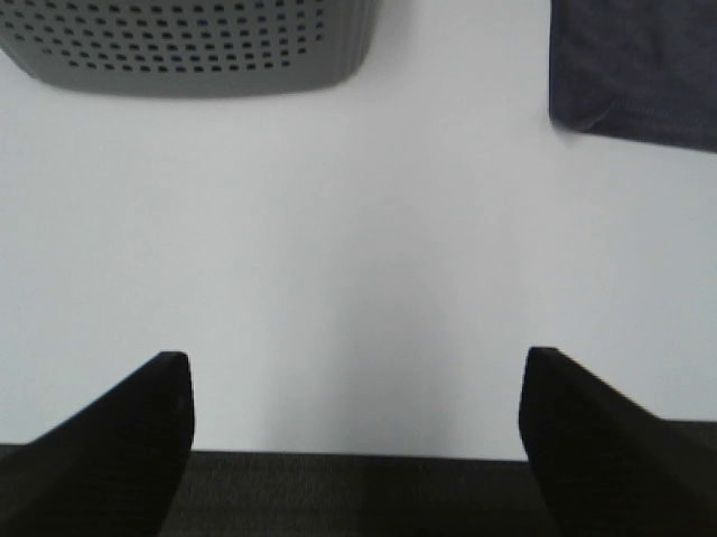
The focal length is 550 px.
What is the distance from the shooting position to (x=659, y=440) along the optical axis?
0.082m

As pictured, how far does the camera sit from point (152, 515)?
0.099 metres

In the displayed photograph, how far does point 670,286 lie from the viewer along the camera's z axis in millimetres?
352

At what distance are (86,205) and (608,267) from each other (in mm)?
328

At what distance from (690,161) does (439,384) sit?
0.232 meters

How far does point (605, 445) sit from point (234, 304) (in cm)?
26.7

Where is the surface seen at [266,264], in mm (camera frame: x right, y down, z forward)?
(-55, 13, 338)

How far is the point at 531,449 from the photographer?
0.381ft

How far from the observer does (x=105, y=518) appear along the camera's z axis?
0.266 feet

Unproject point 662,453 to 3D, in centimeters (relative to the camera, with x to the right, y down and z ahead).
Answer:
(4.3, 2.9, 7.8)

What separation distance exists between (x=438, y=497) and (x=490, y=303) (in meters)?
0.115

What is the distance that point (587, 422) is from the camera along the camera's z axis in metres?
0.092

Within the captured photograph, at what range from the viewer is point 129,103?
1.192 ft

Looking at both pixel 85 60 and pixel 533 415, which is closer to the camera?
pixel 533 415

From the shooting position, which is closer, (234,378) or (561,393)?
(561,393)

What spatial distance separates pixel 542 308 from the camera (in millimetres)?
342

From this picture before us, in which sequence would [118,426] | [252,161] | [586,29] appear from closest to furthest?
[118,426] → [252,161] → [586,29]

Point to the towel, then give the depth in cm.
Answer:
[632, 68], 39.4 cm
